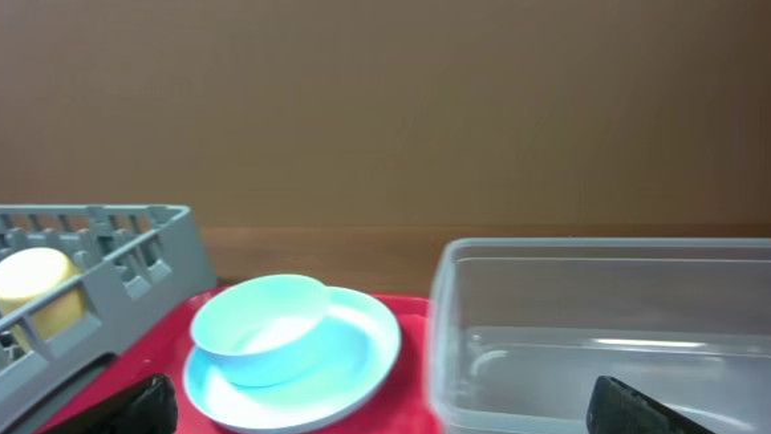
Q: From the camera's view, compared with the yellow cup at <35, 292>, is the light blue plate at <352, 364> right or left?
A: right
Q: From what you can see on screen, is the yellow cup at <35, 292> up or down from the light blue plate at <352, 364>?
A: up
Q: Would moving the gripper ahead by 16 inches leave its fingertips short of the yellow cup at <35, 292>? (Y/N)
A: N
